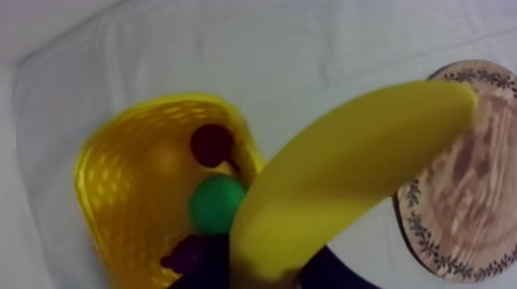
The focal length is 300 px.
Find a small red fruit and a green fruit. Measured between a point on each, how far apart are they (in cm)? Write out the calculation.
Small red fruit: at (211, 144), depth ≈ 33.1 cm
Green fruit: at (218, 204), depth ≈ 30.7 cm
Offset in the image plane ≈ 6.4 cm
Depth offset = 33.1 − 30.7 = 2.4 cm
Distance = √(offset in the image plane² + depth offset²) = √(6.4² + 2.4²) = 6.8 cm
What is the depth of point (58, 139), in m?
0.378
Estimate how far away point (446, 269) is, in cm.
31.2
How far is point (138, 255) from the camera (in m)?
0.307
